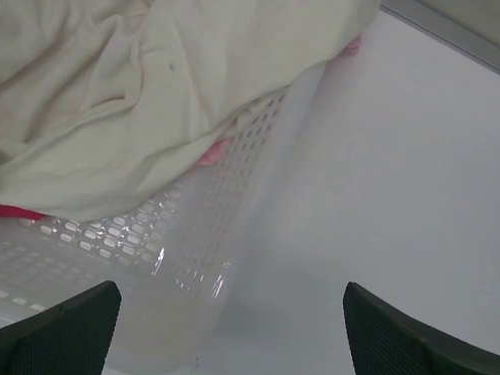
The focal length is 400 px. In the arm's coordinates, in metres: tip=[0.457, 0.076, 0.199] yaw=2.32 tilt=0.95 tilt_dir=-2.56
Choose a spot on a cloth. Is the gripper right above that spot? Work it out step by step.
Cloth: at (73, 106)
Going straight down, the gripper lands at: (199, 279)
Offset right in the image ≈ -0.083 m
Offset up in the image ≈ 0.118 m
Image right, in the arm's axes = (cos(yaw), sin(yaw)) = (cos(2.32), sin(2.32)) = (-0.681, 0.732)
Image up, in the arm's axes = (-sin(yaw), cos(yaw)) = (-0.732, -0.681)
Move = offset right * image right + offset up * image up = -0.083 * (-0.681, 0.732) + 0.118 * (-0.732, -0.681) = (-0.030, -0.141) m
Goal = tip + move = (0.457, 0.076) + (-0.030, -0.141) = (0.427, -0.065) m
Distance to move = sqrt((-0.030)^2 + (-0.141)^2) = 0.144 m
Lined up (within 0.02 m)? 0.144 >= 0.02, so no
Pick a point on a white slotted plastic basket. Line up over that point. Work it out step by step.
White slotted plastic basket: at (171, 253)
Going straight down, the gripper lands at: (199, 279)
Offset right in the image ≈ -0.013 m
Offset up in the image ≈ 0.018 m
Image right, in the arm's axes = (cos(yaw), sin(yaw)) = (cos(2.32), sin(2.32)) = (-0.681, 0.732)
Image up, in the arm's axes = (-sin(yaw), cos(yaw)) = (-0.732, -0.681)
Move = offset right * image right + offset up * image up = -0.013 * (-0.681, 0.732) + 0.018 * (-0.732, -0.681) = (-0.004, -0.022) m
Goal = tip + move = (0.457, 0.076) + (-0.004, -0.022) = (0.453, 0.054) m
Distance to move = sqrt((-0.004)^2 + (-0.022)^2) = 0.022 m
Lined up to begin with (within 0.02 m)? 0.022 >= 0.02, so no
